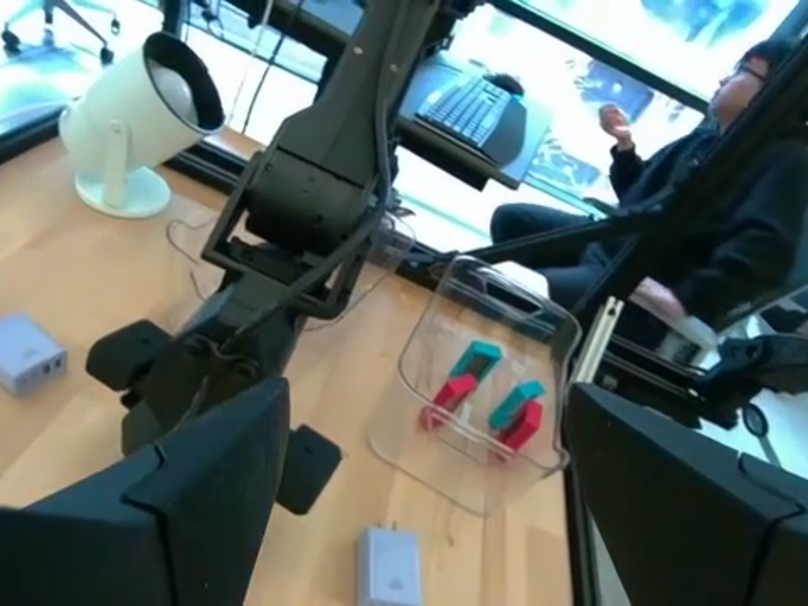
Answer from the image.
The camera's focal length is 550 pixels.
Input: How should I move, left or right, to get my gripper in line with the small white plug-in charger block at (17,352)?
Output: left
Input: What forward advance puts the fingertips level with the small white plug-in charger block at (17,352)?
Output: around 290mm
